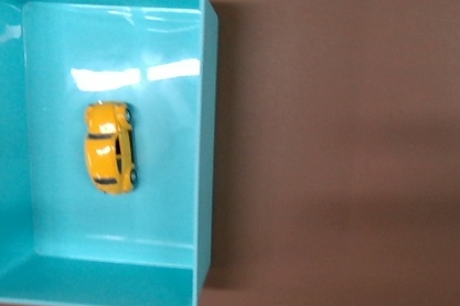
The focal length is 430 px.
For someone behind the camera facing the same way, is the yellow beetle car on their left-hand side?
Answer: yes
If the image were rotated by four quarter turns, would the yellow beetle car sit on the left or right?
Answer: left
